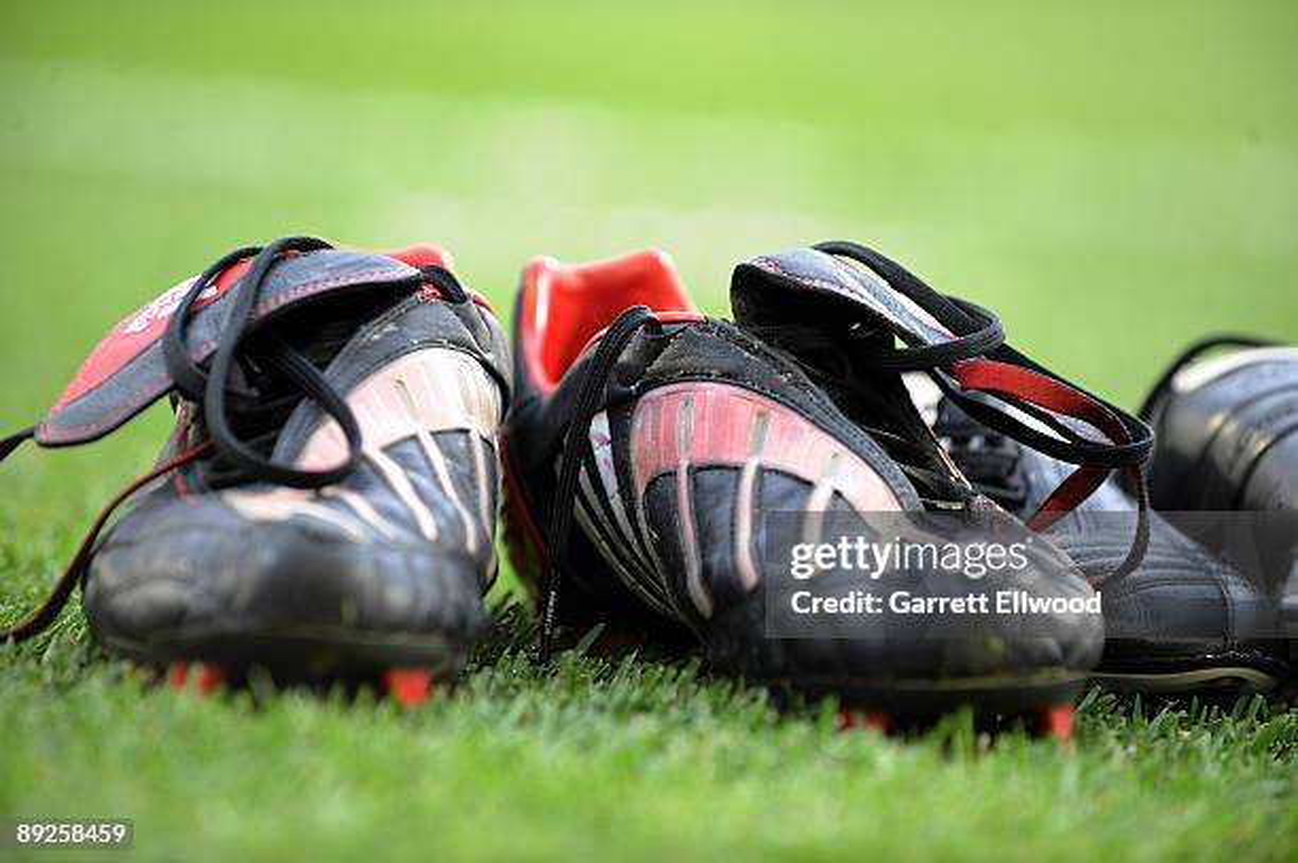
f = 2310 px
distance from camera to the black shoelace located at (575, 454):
657 mm
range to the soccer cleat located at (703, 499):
625 mm
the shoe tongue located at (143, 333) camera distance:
624 mm
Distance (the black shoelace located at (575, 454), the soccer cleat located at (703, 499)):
49 mm
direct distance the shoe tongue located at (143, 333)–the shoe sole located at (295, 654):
122 mm
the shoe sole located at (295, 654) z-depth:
548 mm
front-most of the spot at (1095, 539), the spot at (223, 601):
the spot at (223, 601)
